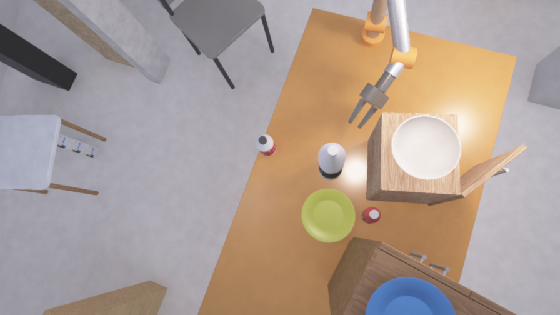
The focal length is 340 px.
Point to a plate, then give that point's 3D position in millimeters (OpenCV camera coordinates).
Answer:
(328,215), at (181, 219, 1272)

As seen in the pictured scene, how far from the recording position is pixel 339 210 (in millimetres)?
1271

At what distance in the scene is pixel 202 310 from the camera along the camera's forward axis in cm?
125.8

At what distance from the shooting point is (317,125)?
135.5cm

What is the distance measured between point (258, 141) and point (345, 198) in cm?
38.7

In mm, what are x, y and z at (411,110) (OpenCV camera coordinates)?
(512, -184, 1323)

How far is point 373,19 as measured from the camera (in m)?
1.256

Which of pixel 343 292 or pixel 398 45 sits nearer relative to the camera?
pixel 343 292

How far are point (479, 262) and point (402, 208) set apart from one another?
1072 mm

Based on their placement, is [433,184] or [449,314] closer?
[449,314]

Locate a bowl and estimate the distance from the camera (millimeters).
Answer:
(426, 147), 965 millimeters

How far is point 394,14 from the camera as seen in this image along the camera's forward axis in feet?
3.549

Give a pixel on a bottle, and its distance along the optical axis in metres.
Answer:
(265, 145), 1.246 metres

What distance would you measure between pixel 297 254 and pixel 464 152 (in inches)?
28.66

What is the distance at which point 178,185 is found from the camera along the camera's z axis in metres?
2.268

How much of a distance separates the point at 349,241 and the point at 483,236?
1.198 m

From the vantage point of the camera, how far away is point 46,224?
2.323 m

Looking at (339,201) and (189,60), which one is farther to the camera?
(189,60)

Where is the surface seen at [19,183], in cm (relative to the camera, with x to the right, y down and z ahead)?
(-145.6, 14.5, 190.0)

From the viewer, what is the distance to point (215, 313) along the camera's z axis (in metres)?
1.250
